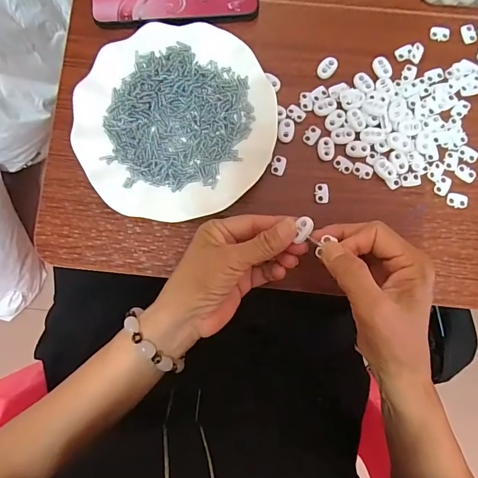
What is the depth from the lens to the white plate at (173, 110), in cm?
35.3
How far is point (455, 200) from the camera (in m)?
0.35
